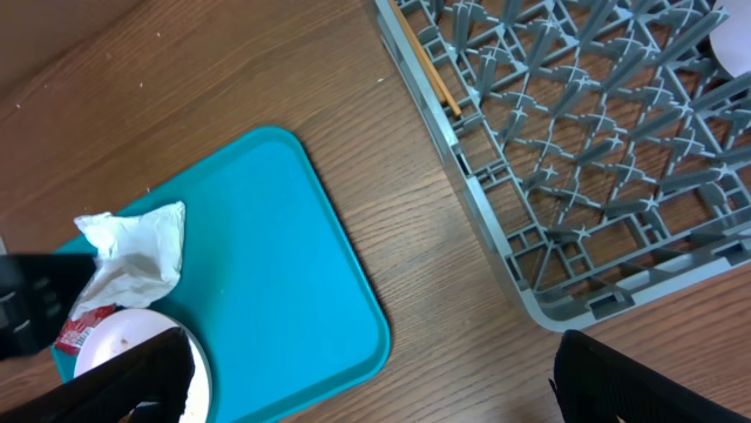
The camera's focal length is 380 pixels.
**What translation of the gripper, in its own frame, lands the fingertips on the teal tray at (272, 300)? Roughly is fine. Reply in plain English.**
It's 0.12m to the left, 0.20m down and 0.28m forward in the gripper's frame.

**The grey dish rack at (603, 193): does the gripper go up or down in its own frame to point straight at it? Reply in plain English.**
Move the gripper down.

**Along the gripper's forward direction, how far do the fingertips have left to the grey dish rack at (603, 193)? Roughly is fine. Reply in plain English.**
0.27m or so.

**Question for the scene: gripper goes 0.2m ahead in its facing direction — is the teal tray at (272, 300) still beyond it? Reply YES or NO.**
YES

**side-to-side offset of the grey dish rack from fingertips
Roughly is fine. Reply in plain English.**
From here, 0.22m to the right.

